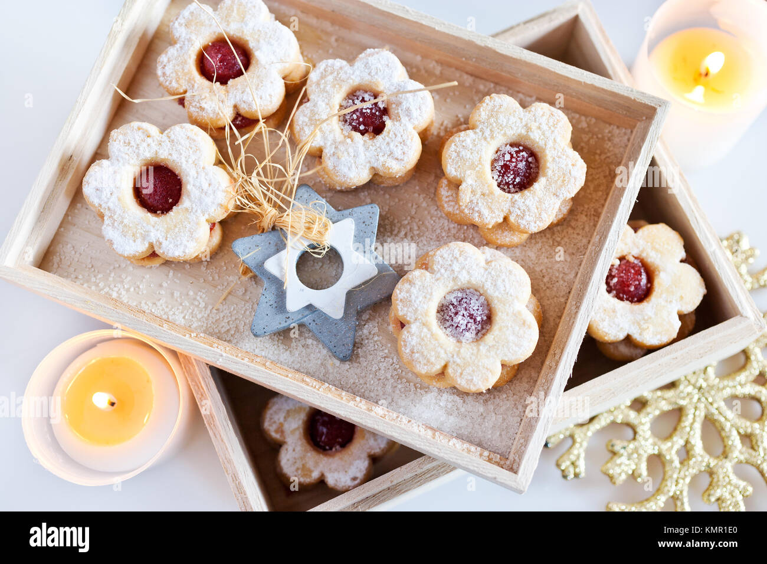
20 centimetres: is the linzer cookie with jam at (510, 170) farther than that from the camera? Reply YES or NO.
YES.
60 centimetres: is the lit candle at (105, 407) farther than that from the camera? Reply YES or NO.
NO.
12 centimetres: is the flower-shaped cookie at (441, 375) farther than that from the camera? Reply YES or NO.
YES.
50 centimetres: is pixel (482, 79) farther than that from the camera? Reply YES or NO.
NO.
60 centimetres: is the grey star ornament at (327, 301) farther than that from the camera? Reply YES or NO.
NO.
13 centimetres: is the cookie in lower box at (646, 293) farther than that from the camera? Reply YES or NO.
YES.
